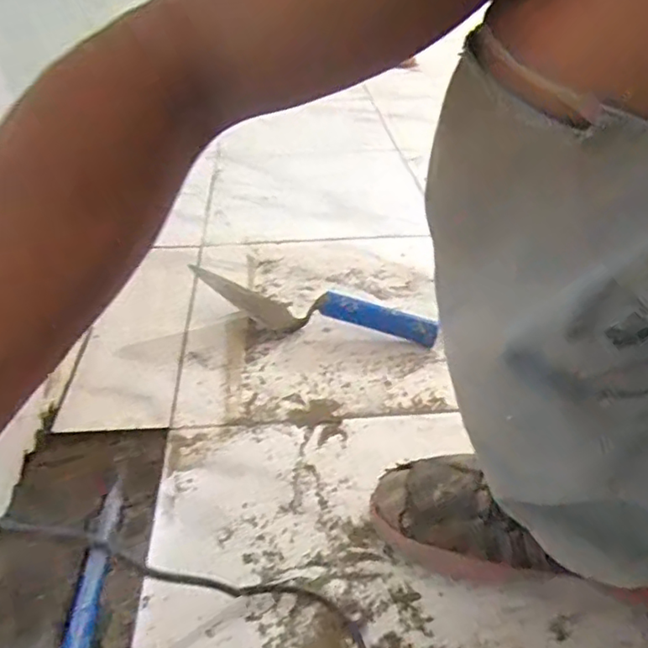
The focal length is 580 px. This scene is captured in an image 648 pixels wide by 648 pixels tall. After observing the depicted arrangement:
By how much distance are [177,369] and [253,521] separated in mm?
225

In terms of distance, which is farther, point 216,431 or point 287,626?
point 216,431

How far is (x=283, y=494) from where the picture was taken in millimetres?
548

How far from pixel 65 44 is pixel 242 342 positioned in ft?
1.207

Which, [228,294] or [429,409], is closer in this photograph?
[429,409]

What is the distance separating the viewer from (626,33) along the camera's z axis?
0.195 m

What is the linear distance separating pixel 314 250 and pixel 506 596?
546 mm

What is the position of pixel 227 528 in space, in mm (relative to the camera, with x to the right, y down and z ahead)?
(-86, 182, 518)

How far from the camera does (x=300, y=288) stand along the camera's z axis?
80.9 cm

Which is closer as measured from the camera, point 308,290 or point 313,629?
point 313,629

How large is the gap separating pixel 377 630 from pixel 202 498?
0.636ft

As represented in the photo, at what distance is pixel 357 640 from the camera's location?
1.452ft

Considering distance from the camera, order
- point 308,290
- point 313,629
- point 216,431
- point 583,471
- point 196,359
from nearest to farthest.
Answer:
point 583,471 → point 313,629 → point 216,431 → point 196,359 → point 308,290

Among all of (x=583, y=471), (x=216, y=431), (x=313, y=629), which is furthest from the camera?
(x=216, y=431)

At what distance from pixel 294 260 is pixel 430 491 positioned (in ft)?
1.478

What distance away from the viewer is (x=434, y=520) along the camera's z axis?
48.1 centimetres

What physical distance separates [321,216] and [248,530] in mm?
656

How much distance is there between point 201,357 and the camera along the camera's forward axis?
69.4 centimetres

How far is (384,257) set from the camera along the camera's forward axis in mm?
864

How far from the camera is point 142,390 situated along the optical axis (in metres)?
0.649

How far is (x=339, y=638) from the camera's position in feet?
1.454

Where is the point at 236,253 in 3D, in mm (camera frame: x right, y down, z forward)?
(-131, -105, 860)

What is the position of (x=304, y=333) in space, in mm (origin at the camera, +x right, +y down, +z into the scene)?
(-25, 12, 731)
